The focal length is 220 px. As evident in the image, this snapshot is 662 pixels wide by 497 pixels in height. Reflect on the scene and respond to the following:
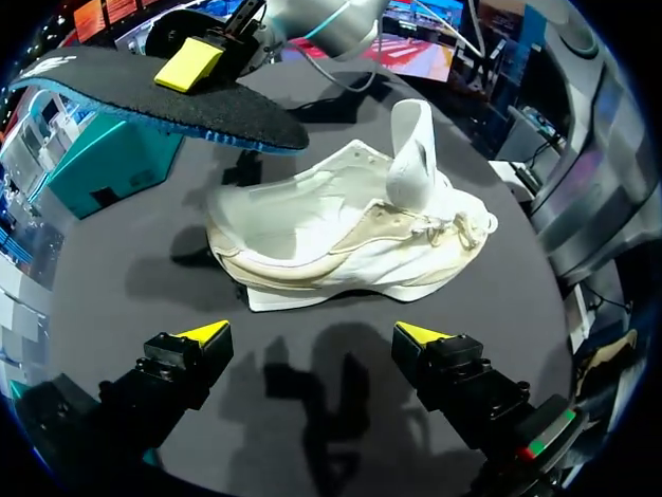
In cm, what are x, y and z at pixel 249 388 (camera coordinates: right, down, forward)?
(-7.6, 13.3, 17.1)

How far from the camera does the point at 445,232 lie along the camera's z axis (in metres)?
0.181

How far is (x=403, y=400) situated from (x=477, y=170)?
37.8cm

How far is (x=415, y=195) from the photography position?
12.7 cm

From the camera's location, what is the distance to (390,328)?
0.204 metres

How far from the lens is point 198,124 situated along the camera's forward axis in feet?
0.217

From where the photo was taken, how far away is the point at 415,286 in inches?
7.89

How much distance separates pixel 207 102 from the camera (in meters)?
0.078

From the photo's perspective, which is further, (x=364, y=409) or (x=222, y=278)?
(x=222, y=278)

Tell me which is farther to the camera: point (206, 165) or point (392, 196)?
point (206, 165)

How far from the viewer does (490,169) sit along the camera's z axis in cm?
33.0

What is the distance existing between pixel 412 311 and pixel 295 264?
137 mm

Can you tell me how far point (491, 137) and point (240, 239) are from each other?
2.633m

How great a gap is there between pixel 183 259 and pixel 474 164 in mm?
489

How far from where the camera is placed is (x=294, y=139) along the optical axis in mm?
108

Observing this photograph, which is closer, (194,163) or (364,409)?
(364,409)

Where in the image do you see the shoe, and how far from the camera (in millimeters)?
[351, 225], 135 millimeters

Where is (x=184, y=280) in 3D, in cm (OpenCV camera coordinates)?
(-17.1, 3.8, 22.0)
